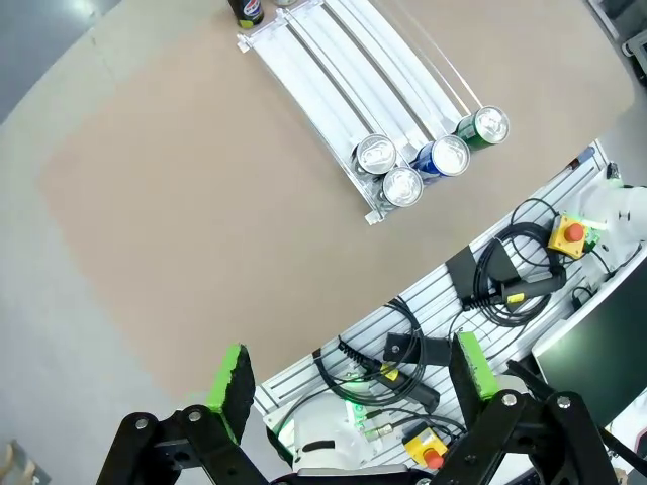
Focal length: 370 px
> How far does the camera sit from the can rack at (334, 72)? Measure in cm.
55.2 centimeters.
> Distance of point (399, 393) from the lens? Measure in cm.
72.4 centimeters.
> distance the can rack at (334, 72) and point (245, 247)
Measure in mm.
322 millimeters.
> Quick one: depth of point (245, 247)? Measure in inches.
23.1 inches.
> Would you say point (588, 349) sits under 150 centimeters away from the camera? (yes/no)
Yes.
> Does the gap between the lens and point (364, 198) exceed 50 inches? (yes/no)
No.
